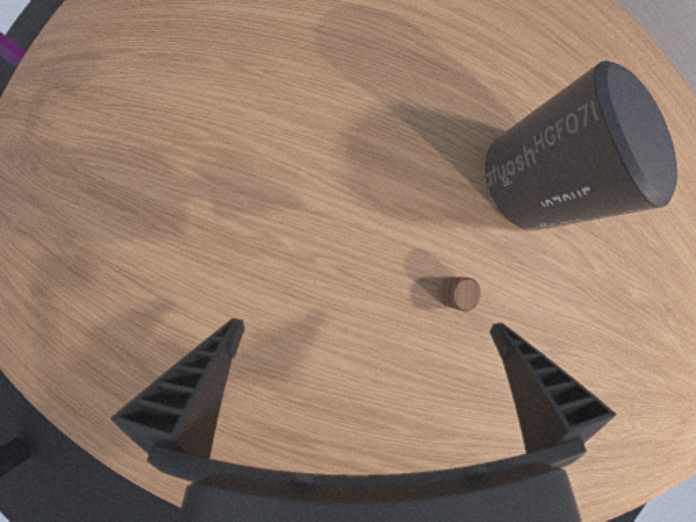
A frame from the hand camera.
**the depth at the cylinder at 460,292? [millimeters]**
154 mm

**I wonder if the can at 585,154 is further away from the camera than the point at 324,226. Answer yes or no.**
no

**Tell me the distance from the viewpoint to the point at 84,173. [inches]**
6.1 in

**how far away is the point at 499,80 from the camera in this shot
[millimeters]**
185 mm

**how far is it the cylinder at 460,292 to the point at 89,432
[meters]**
0.306 m

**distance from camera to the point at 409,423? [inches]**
6.8 in

